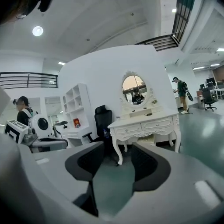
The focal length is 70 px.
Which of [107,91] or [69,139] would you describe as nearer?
[107,91]

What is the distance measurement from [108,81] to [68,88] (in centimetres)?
165.3

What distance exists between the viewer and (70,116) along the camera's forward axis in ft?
6.281

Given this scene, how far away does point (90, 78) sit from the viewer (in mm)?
1646

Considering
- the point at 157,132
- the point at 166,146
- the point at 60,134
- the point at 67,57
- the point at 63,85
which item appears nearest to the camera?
the point at 157,132

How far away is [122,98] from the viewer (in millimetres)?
1242

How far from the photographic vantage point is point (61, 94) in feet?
7.542

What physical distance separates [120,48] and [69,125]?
2.691m

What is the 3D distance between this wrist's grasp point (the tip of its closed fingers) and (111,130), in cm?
93.5

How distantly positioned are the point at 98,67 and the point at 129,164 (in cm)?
221.4

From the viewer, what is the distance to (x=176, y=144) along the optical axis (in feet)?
1.992

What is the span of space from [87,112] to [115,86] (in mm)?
947

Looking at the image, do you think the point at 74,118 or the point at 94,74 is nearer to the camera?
the point at 94,74

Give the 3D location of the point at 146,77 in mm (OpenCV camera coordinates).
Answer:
(600, -614, 997)

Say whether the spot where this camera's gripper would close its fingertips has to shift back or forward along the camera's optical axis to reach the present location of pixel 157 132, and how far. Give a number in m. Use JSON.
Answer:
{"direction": "forward", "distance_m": 0.593}

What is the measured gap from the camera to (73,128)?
1.782 meters

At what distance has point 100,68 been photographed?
4.786 feet

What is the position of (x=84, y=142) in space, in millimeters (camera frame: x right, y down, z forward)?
(-621, 668, 1356)

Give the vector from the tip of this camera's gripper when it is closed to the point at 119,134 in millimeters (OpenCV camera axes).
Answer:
(104, 279, 826)

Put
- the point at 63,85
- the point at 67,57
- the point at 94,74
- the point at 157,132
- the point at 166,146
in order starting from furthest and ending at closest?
the point at 67,57
the point at 63,85
the point at 94,74
the point at 166,146
the point at 157,132

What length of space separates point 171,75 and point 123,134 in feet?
14.335

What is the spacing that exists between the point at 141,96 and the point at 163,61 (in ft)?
13.721

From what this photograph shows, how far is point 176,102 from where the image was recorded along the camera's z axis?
0.835 meters

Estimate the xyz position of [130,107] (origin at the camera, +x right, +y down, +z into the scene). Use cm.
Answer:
(34.1, -8.7, 121.2)

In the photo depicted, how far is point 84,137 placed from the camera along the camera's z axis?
1283mm

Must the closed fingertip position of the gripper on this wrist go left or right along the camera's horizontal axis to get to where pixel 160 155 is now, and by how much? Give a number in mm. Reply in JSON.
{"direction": "right", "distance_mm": 43}

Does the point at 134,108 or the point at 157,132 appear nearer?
the point at 157,132
